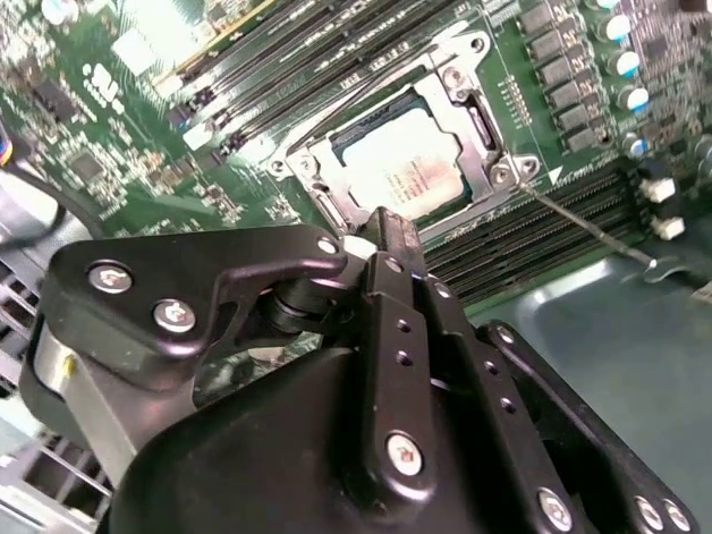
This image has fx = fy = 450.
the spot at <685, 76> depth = 17 cm
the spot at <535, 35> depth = 17 cm
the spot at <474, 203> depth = 20 cm
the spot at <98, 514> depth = 22 cm
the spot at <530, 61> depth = 17 cm
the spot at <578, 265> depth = 22 cm
